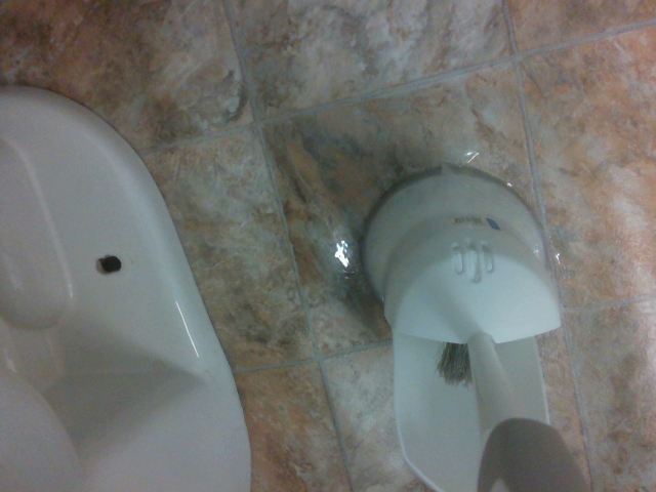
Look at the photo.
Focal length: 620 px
Of the holder at (460,261) and point (117,236), the one with the larger depth is point (117,236).
Looking through the camera, point (187,42) is about 45.7 cm away.
The range from the camera to point (157,177) is 48.7 cm.
The estimated depth of point (149,19) from the camera is 45.6 cm.
Seen from the camera, point (641,462) lies at a depth of 50.0 cm.
The distance between the lens and point (563,94) is 43.8 cm.
